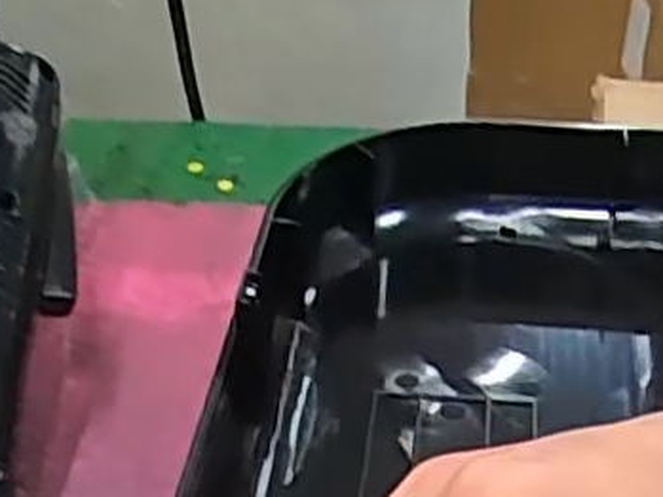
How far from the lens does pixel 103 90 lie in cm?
172.0

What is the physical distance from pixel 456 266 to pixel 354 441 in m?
0.10

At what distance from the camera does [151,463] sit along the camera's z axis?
33.3cm

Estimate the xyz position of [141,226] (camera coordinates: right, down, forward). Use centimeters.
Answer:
(-7.3, -0.8, 44.4)

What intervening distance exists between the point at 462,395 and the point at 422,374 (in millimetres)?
15

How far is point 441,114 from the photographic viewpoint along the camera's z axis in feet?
9.03

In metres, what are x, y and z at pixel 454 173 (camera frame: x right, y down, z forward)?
(0.045, -0.027, 0.415)

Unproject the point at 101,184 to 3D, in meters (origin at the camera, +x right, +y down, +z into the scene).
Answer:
(-0.096, -0.026, 0.484)

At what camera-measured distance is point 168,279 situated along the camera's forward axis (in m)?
0.41

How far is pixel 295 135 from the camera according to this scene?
1.680 ft

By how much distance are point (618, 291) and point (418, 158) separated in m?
0.09

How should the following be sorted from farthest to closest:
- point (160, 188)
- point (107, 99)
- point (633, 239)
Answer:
point (107, 99)
point (160, 188)
point (633, 239)

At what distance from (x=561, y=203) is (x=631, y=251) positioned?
0.101ft

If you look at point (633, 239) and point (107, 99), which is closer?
point (633, 239)

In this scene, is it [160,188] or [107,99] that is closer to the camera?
[160,188]

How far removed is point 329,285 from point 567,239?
9.0 centimetres

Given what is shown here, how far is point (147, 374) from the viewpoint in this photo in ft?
1.20

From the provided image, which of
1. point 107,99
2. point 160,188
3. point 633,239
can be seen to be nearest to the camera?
point 633,239

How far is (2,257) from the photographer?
0.31 meters

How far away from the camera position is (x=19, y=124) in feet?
1.10

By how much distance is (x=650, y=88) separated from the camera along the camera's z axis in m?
1.09
